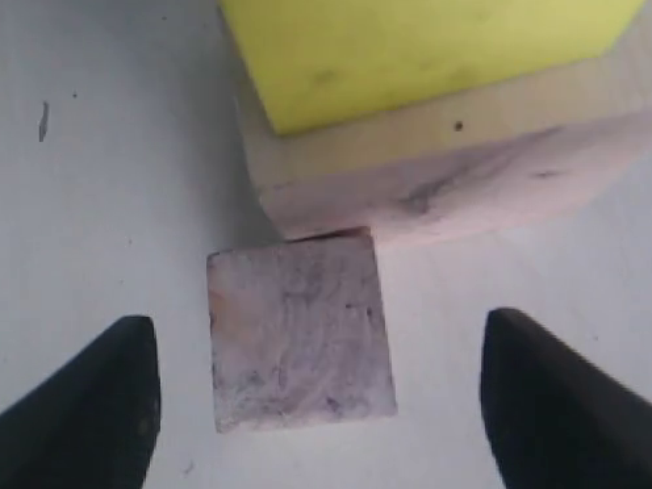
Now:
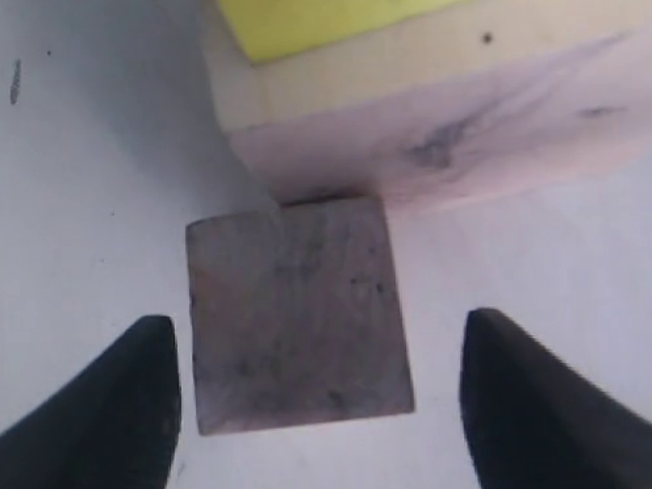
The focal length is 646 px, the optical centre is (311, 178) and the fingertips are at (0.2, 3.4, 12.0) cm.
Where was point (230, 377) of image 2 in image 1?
[244, 385]
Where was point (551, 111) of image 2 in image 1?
[509, 174]
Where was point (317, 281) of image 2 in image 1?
[318, 305]
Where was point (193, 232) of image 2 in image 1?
[213, 262]
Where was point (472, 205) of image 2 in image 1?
[444, 243]
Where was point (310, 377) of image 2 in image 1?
[311, 385]
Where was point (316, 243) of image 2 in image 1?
[317, 274]
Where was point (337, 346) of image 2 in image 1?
[333, 360]
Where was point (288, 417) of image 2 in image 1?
[292, 419]
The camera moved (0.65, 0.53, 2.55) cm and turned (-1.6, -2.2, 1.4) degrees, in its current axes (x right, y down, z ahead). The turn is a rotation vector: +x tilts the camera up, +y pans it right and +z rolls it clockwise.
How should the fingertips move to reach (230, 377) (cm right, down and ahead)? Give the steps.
Match in image 1: (244, 385)
Lens distortion: small
Without the rotation = (244, 385) rotated by (1.6, 2.2, -1.4) degrees = (274, 366)
Shift in x = 274 - 230 = 44 px
Pixels from centre = 274 - 311 = -37 px
Depth = (focal length * move right - pixels from centre * move ahead) / shift = (646 * 0.65 - (-37) * 2.55) / 44 = (419.9 - (-94.35)) / 44 = 514.25 / 44 = 11.7 cm
Right of the camera = (x - centre x) * depth / focal length = (230 - 311) * 11.7 / 646 = -1.5 cm
Down from the camera = (y - centre y) * depth / focal length = (377 - 178) * 11.7 / 646 = 3.6 cm
From the fingertips = (right, down, depth) - fingertips = (-1.5, 3.6, 11.7) - (0.2, 3.4, 12.0) = (-1.7, 0.2, -0.3) cm
If I closed now, would that point be between the fingertips? yes
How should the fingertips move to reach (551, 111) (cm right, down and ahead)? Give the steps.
Match in image 1: (509, 174)
Lens distortion: small
Without the rotation = (509, 174) rotated by (1.6, 2.2, -1.4) degrees = (536, 151)
Shift in y = 151 - 111 = 40 px
Pixels from centre = 151 - 178 = -27 px
Depth = (focal length * move down - pixels from centre * move ahead) / shift = (646 * 0.53 - (-27) * 2.55) / 40 = (342.38 - (-68.85)) / 40 = 411.23 / 40 = 10.3 cm
Right of the camera = (x - centre x) * depth / focal length = (551 - 311) * 10.3 / 646 = 3.8 cm
Down from the camera = (y - centre y) * depth / focal length = (111 - 178) * 10.3 / 646 = -1.1 cm
From the fingertips = (right, down, depth) - fingertips = (3.8, -1.1, 10.3) - (0.2, 3.4, 12.0) = (3.6, -4.5, -1.7) cm
If I closed now, would that point be between the fingertips? no
